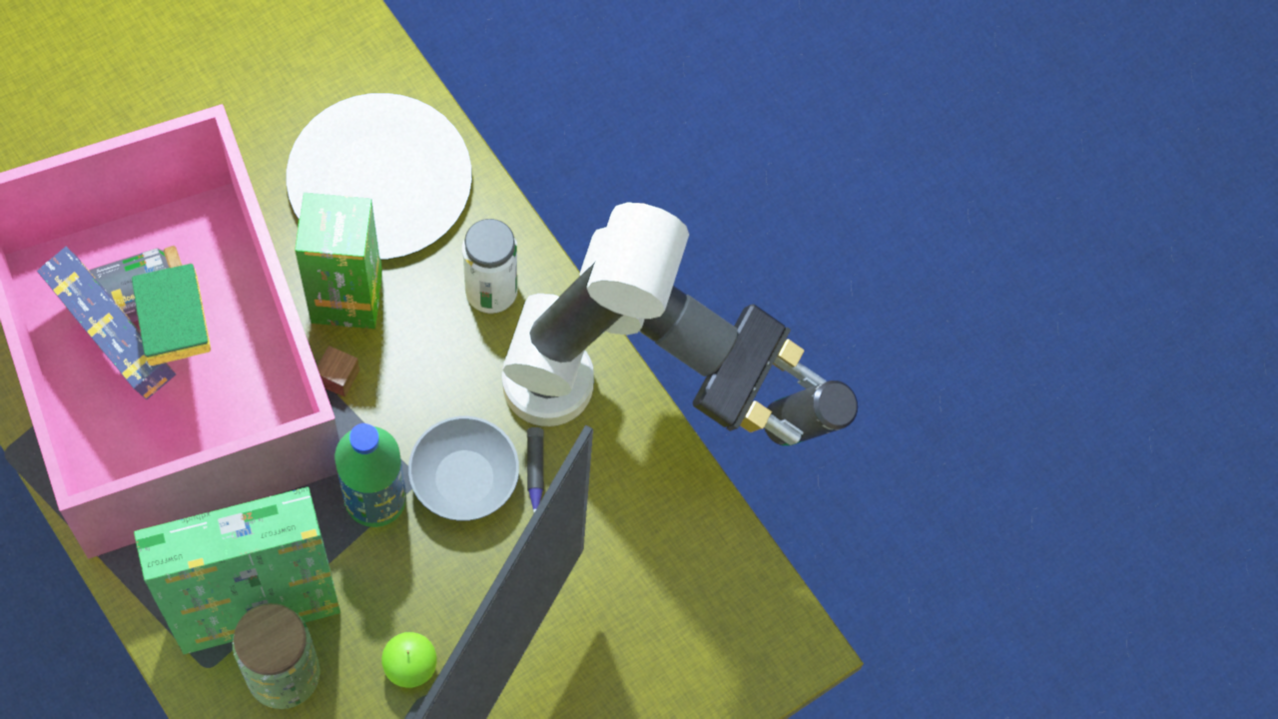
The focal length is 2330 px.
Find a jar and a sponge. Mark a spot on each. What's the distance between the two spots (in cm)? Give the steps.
Jar: pixel (490, 266), depth ≈ 260.1 cm
Sponge: pixel (171, 314), depth ≈ 254.2 cm
Offset in the image plane ≈ 34.9 cm
Depth offset = 260.1 - 254.2 = 5.9 cm
Total distance = √(offset in the image plane² + depth offset²) = √(34.9² + 5.9²) = 35.4 cm
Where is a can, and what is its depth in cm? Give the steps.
Location: (816, 410)
Opposite edges: (788, 422), (855, 397)
Apparent span = √((855 - 788)² + (422 - 397)²) = 72 px
Real span ≈ 8.1 cm
Depth = focal length · real span / apparent span = 2330 · 8.1 / 72 = 262.1 cm
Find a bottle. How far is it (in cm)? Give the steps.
Location: (370, 475)
Opposite edges: (339, 480), (401, 470)
Apparent span = √((401 - 339)² + (480 - 470)²) = 63 px
Real span ≈ 6.7 cm
Depth = focal length · real span / apparent span = 2330 · 6.7 / 63 = 247.8 cm
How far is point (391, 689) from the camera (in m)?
2.552
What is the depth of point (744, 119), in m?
3.527
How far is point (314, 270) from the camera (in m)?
2.565
